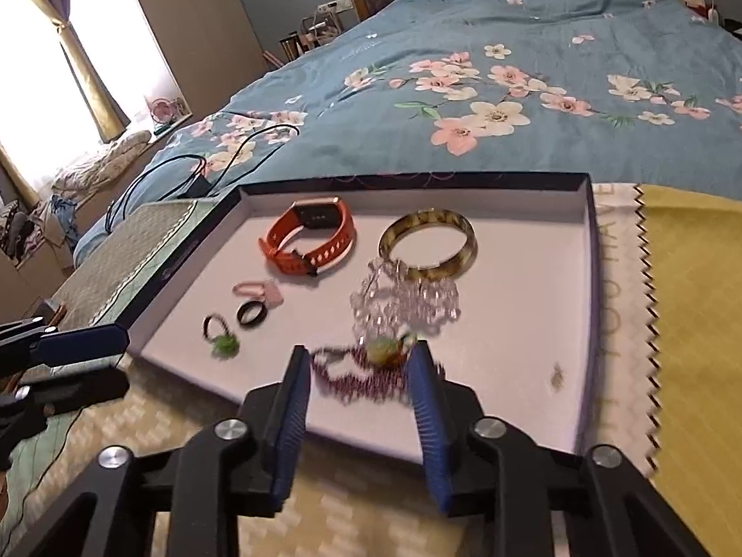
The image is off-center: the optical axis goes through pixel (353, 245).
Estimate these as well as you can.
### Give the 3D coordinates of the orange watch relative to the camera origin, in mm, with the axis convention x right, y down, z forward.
(-19, -34, 291)

